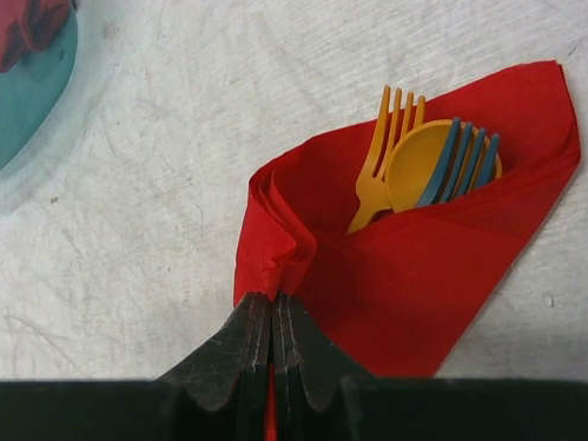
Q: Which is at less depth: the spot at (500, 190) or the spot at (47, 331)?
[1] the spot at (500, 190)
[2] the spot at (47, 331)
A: [1]
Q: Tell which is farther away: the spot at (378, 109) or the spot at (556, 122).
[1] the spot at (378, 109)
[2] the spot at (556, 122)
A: [1]
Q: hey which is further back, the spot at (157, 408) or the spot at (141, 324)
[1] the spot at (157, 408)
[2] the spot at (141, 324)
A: [2]
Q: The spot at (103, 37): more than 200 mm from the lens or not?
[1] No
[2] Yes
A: [2]
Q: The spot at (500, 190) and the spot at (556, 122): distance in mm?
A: 29 mm.
